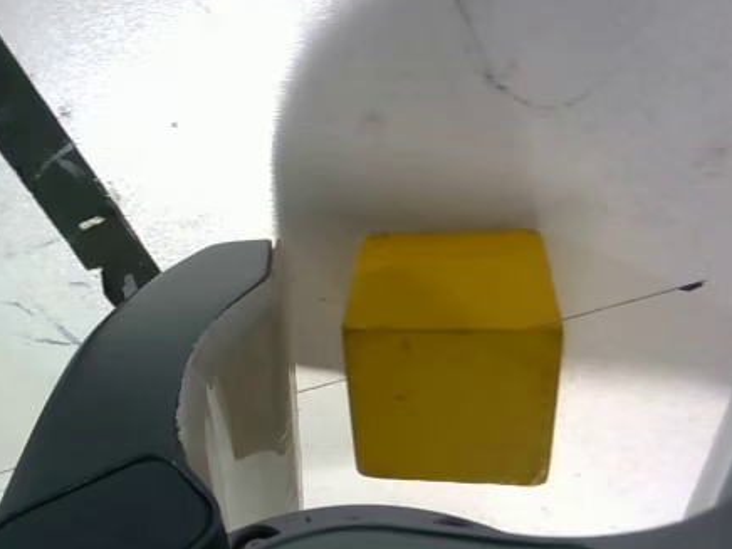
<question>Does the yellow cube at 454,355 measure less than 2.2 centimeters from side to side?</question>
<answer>No</answer>
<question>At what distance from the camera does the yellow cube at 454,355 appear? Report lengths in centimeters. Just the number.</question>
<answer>12.3</answer>
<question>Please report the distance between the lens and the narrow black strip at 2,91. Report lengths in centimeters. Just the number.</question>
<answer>15.5</answer>
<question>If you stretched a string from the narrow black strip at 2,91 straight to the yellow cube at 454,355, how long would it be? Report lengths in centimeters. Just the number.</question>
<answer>12.0</answer>
